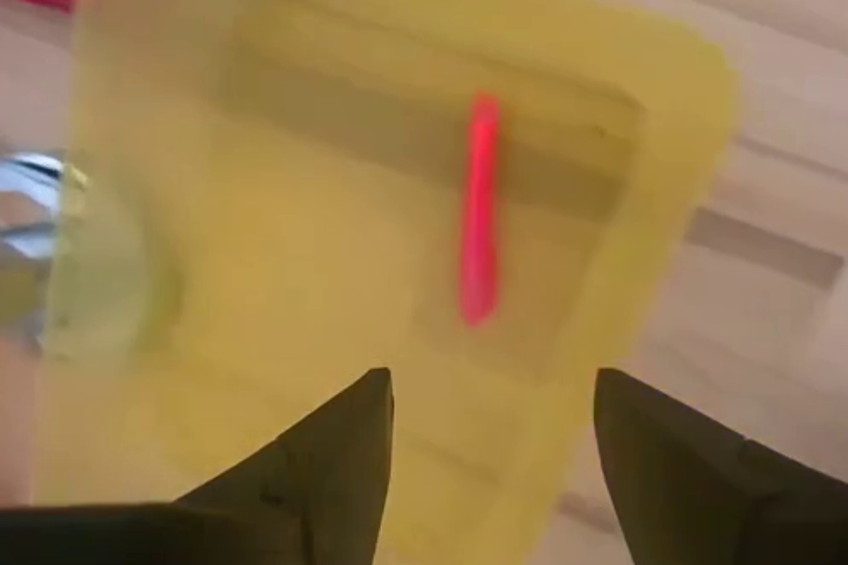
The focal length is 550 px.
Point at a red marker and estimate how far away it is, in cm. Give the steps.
Position in the image: (478, 243)
Opposite edges: (477, 323), (481, 94)
Size in pixels = √((481 − 477)² + (323 − 94)²) = 229 px
Real size ≈ 9.1 cm
Depth = focal length × real size ÷ size in pixels = 550 × 9.1 ÷ 229 = 21.9 cm
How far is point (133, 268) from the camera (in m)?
0.256
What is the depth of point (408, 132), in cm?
22.0
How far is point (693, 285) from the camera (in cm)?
21.7
